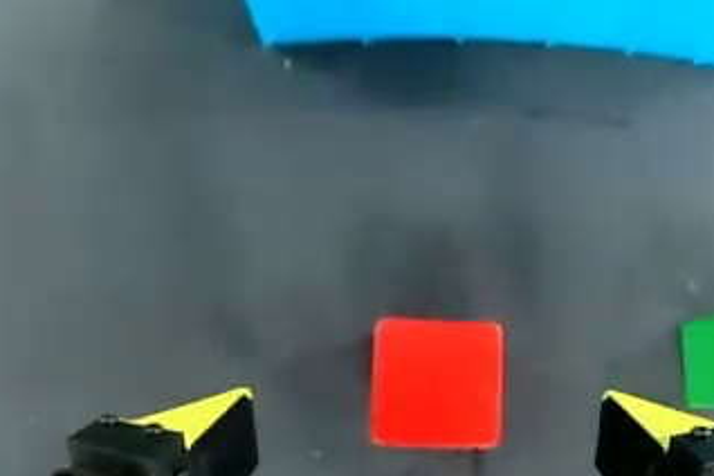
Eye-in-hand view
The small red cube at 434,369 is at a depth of 0.10 metres.
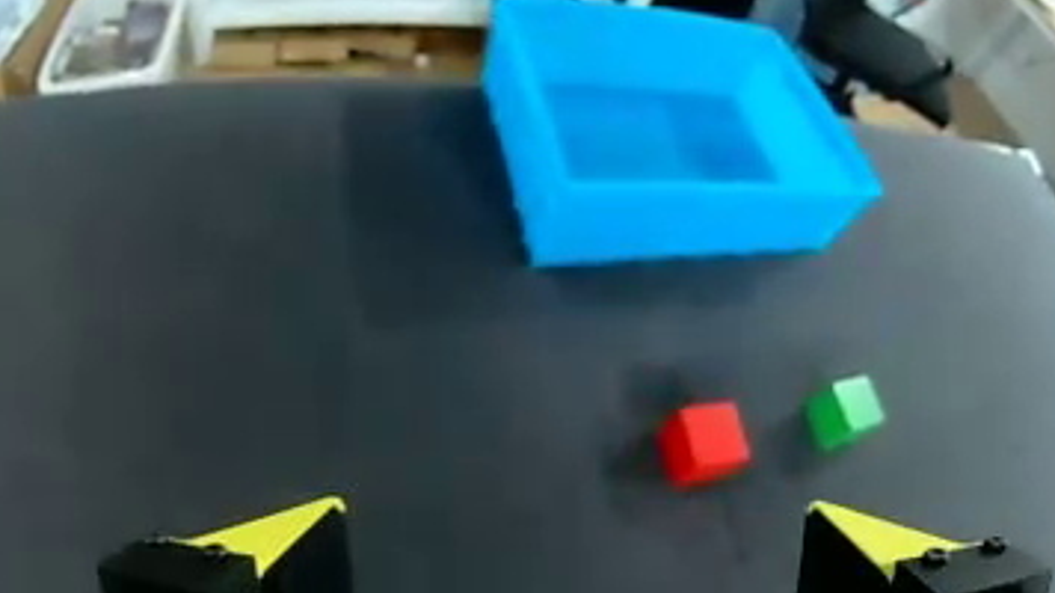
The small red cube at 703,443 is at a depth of 0.28 metres.
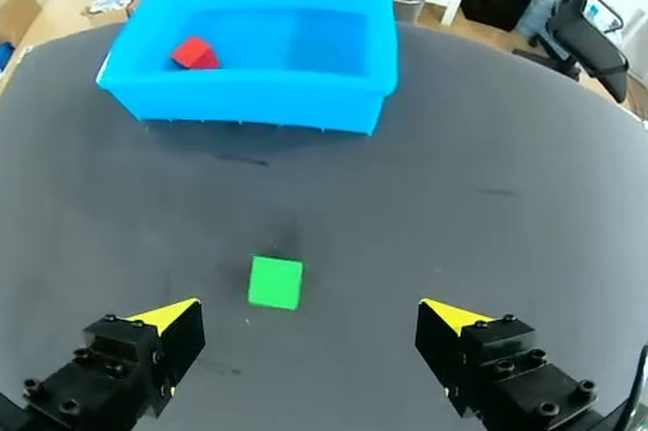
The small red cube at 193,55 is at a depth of 0.22 metres.
